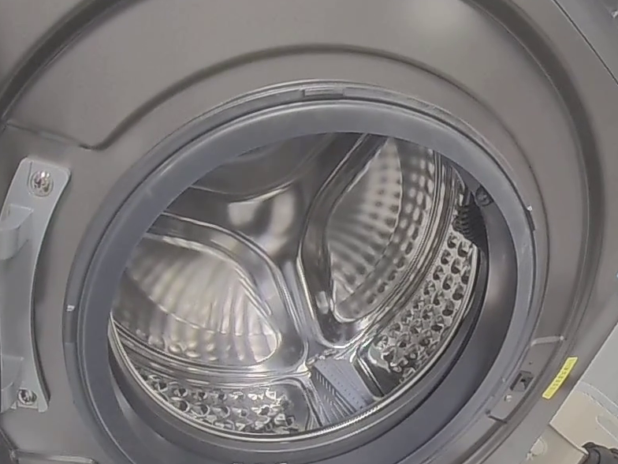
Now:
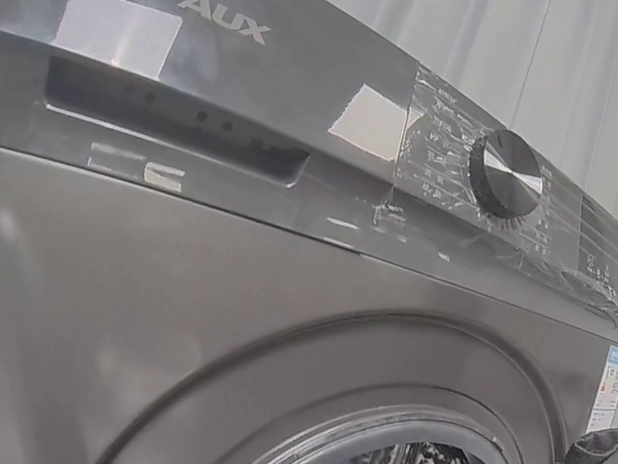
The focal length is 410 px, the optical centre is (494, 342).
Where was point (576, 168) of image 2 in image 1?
out of view
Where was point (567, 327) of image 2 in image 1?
out of view
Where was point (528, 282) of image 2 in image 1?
out of view
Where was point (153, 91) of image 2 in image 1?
out of view
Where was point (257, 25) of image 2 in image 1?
out of view
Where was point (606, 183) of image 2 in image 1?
out of view
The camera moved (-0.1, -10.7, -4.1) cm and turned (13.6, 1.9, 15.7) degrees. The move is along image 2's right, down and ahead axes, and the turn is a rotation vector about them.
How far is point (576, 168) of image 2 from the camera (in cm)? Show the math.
Same point in image 1: out of view, so can't triangulate
Estimated depth ≈ 124.0 cm
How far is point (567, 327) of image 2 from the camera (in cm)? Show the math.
Same point in image 1: out of view, so can't triangulate
Estimated depth ≈ 36.3 cm
